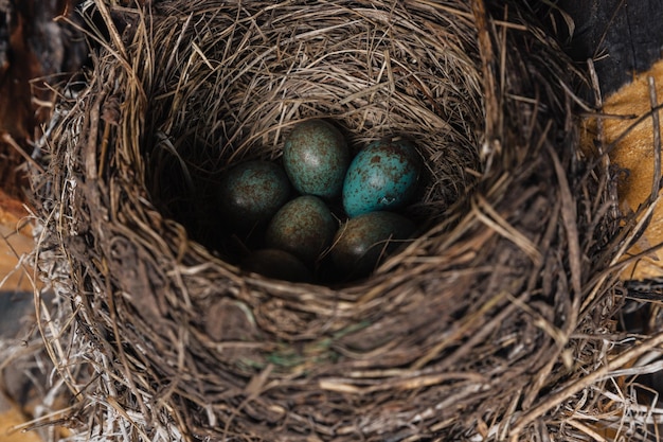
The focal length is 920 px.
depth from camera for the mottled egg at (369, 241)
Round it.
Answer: 29 cm.
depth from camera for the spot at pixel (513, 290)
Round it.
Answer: 24 cm.
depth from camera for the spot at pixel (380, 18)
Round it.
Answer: 30 cm.
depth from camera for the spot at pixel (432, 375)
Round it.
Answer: 24 cm.
